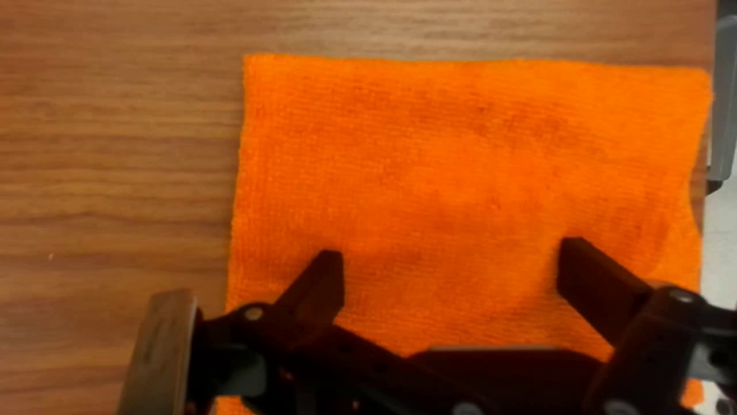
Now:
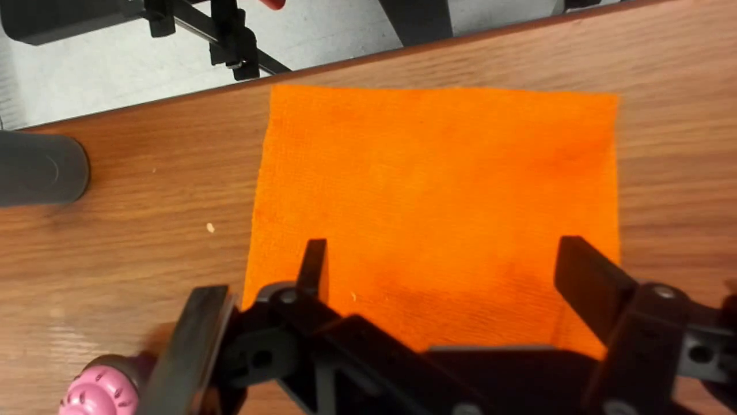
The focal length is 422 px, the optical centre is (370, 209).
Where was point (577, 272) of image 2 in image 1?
on the gripper
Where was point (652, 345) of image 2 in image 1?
on the gripper
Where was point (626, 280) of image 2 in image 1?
on the gripper
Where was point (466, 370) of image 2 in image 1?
on the gripper
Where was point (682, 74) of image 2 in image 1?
[239, 30]
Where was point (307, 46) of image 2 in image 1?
out of view
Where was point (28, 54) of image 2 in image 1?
out of view
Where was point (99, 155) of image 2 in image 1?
out of view
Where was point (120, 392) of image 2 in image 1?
out of view
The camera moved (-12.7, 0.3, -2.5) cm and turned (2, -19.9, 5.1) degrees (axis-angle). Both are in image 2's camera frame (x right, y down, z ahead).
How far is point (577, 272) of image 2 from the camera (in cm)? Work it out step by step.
Same point in image 1: it moves with the camera, so can't triangulate
Depth ≈ 14.7 cm
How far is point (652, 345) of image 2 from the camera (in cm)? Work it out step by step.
Same point in image 1: it moves with the camera, so can't triangulate
Depth ≈ 9.1 cm
